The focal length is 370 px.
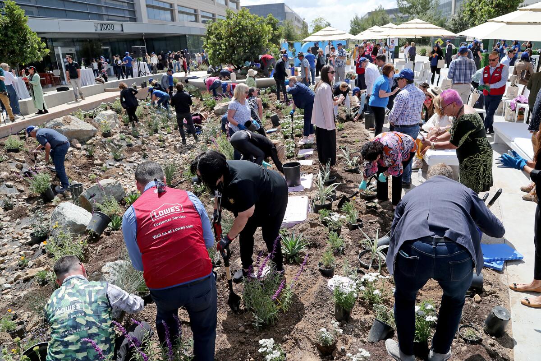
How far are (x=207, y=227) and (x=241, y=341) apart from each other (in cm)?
121

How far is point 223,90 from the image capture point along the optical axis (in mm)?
14344

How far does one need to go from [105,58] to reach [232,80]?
18351mm

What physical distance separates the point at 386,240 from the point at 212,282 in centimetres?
240

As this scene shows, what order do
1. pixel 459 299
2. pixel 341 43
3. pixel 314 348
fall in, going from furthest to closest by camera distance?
pixel 341 43
pixel 314 348
pixel 459 299

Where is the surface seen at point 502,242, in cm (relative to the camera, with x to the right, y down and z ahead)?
(278, 75, 443)

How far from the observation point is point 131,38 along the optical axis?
117ft

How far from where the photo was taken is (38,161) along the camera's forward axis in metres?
9.48

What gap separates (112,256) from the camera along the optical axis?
524 centimetres

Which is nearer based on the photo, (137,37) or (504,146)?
(504,146)

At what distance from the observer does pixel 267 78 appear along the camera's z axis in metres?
16.9

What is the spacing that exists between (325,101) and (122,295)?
4560 mm

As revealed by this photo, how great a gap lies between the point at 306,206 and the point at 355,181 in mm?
1424

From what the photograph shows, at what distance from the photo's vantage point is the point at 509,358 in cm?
289

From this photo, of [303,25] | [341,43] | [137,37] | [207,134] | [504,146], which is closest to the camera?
[504,146]

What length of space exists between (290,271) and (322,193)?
152 centimetres

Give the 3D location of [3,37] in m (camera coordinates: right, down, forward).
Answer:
(-9.75, -5.23, 13.52)

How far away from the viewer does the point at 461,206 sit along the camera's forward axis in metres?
2.51

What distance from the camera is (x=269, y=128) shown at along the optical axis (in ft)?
36.6

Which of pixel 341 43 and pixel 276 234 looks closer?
pixel 276 234

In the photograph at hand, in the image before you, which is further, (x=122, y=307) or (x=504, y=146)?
(x=504, y=146)

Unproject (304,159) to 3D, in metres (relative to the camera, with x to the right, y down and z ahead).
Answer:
(0.72, -0.45, 7.86)

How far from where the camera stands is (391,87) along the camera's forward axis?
26.2 feet
